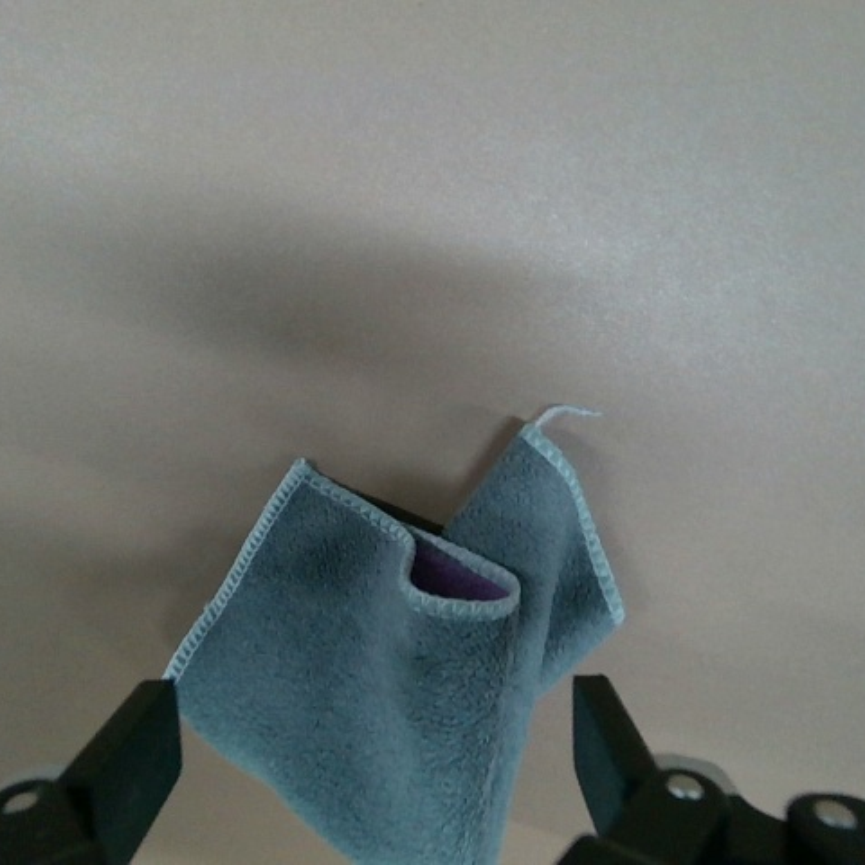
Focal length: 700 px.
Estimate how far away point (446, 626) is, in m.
0.189
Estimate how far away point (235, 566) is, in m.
0.242
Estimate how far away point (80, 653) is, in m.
0.272
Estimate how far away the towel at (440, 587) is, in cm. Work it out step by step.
True span: about 15.9 cm
Edge pixels: (299, 816), (549, 411)
Span in pixels = sqrt((549 - 299)^2 + (816 - 411)^2) = 476 px
Depth = focal length * true span / span in pixels = 700 * 15.9 / 476 = 23.4 cm
